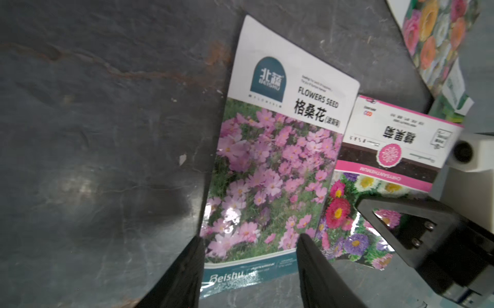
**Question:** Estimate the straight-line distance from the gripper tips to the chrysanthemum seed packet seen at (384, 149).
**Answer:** The chrysanthemum seed packet seen at (384, 149) is 15.5 centimeters away.

